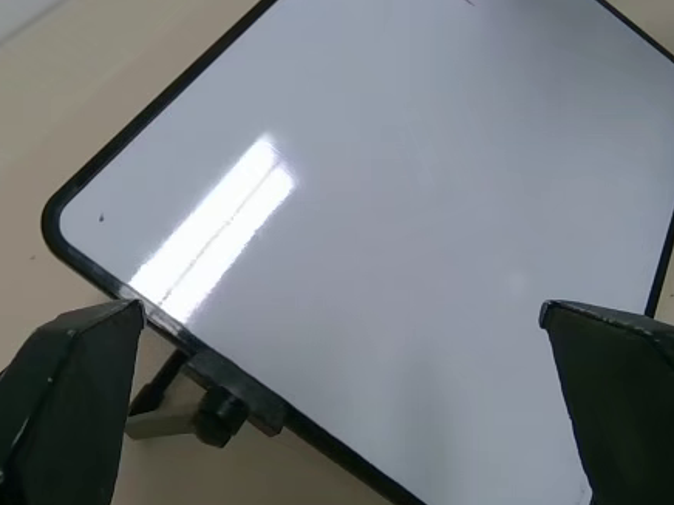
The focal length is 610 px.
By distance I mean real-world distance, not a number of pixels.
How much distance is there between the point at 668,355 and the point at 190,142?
13.8cm

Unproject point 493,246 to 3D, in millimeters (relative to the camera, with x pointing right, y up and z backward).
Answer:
(52, 2, -209)

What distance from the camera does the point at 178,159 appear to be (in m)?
0.17

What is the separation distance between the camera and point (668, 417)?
72mm

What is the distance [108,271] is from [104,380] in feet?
0.26

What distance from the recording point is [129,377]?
0.303 ft

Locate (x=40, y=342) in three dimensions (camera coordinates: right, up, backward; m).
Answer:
(-0.036, -0.011, -0.072)

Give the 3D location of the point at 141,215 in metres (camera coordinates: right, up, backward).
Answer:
(-0.053, 0.010, -0.162)

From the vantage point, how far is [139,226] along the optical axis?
0.16 m

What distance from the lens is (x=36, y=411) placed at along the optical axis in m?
0.06

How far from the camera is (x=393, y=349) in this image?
0.18m

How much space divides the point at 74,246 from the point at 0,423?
3.96 inches

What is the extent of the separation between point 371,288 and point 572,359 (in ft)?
0.29

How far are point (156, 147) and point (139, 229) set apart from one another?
0.03m

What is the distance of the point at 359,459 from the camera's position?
0.16m

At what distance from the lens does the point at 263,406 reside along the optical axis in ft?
0.49

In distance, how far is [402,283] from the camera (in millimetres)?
188
